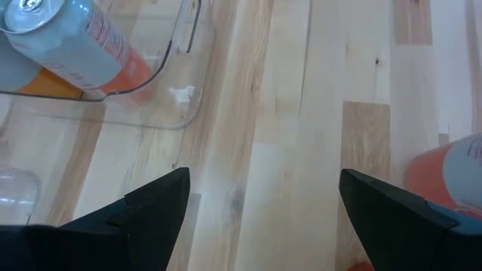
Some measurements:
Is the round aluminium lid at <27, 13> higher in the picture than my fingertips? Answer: yes
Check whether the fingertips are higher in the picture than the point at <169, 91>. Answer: no
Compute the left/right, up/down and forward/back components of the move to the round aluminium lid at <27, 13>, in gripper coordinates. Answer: 16.3 cm to the left, then 8.0 cm up, then 9.4 cm forward
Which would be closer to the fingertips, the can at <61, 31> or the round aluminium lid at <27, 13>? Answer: can
